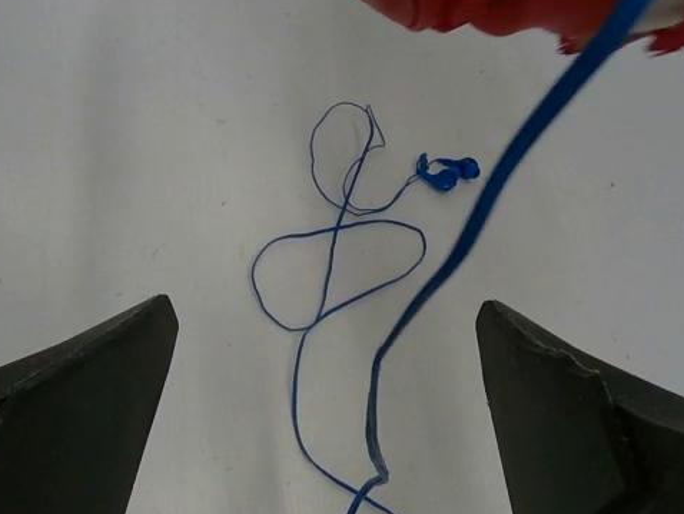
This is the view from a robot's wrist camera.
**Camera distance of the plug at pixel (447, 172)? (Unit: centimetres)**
42.5 centimetres.

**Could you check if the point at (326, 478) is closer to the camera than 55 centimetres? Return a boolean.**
True

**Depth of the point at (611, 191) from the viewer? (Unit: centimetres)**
47.4 centimetres.

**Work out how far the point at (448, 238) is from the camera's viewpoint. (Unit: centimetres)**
41.2 centimetres.

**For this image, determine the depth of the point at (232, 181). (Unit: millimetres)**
386 millimetres.

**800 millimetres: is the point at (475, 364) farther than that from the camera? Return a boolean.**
False

